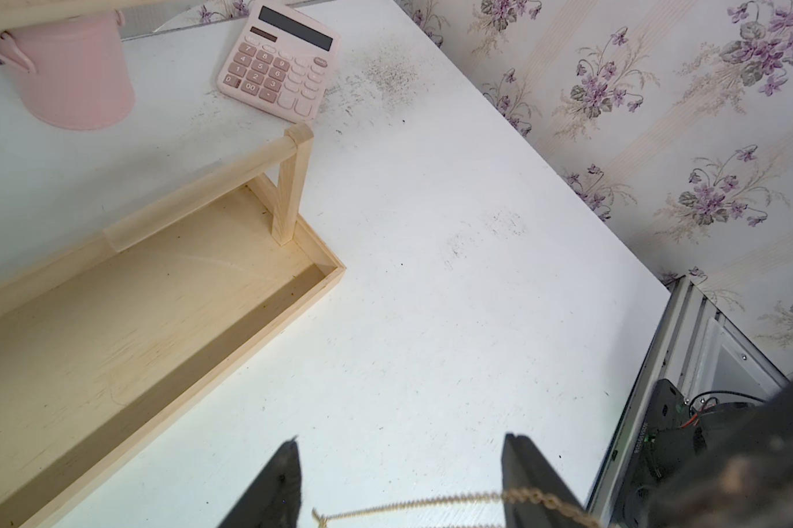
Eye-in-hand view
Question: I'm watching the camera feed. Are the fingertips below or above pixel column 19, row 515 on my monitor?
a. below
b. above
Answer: b

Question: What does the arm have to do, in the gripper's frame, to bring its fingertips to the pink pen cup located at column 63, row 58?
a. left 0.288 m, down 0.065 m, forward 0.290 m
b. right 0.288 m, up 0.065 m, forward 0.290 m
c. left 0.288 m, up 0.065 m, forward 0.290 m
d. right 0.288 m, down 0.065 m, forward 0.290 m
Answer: c

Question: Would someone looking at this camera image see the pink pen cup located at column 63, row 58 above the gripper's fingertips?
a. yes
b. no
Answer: a

